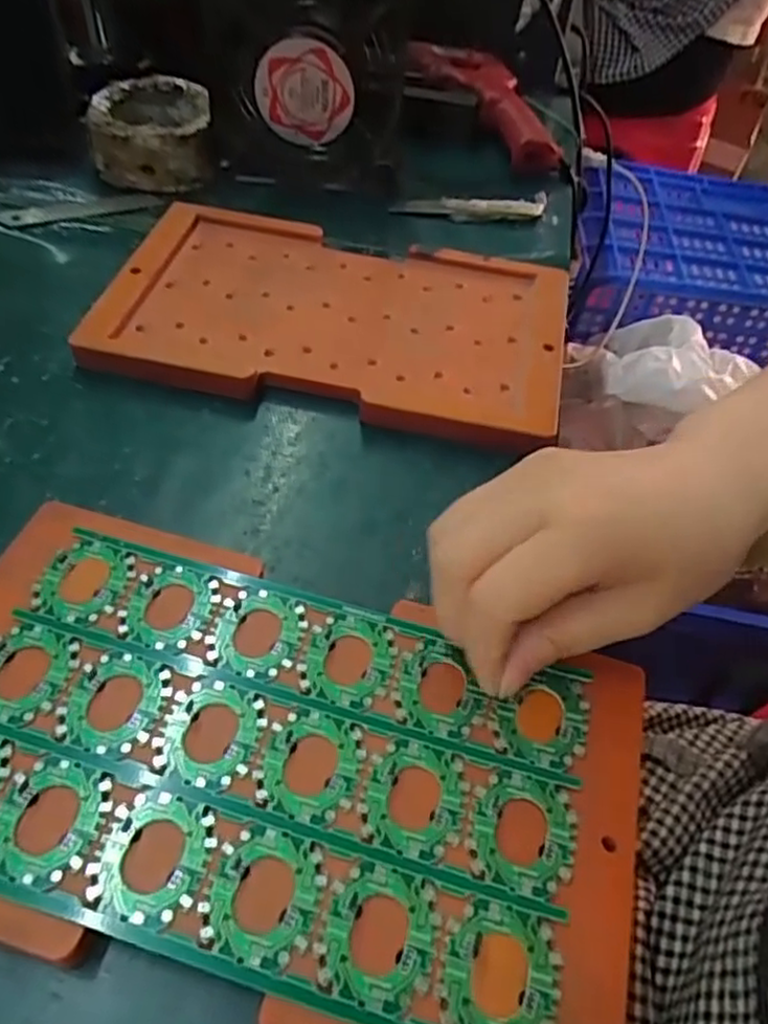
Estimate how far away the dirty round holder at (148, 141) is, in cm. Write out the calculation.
Endpoints: (84, 121), (211, 121)
Actual size ≈ 8.4 cm
Size in the image = 211 − 84 = 127 px
Focal length ≈ 730 px
Depth = focal length × actual size / size in the image = 730 × 8.4 / 127 = 48.3 cm
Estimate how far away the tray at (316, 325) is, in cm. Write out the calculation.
Endpoints: (92, 303), (561, 384)
Actual size ≈ 25.2 cm
Size in the image = √((561 − 92)² + (384 − 303)²) = 476 px
Depth = focal length × actual size / size in the image = 730 × 25.2 / 476 = 38.6 cm
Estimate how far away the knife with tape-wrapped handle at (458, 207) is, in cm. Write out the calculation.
Endpoints: (389, 211), (547, 203)
Actual size ≈ 10.7 cm
Size in the image = √((547 − 389)² + (211 − 203)²) = 158 px
Depth = focal length × actual size / size in the image = 730 × 10.7 / 158 = 49.4 cm
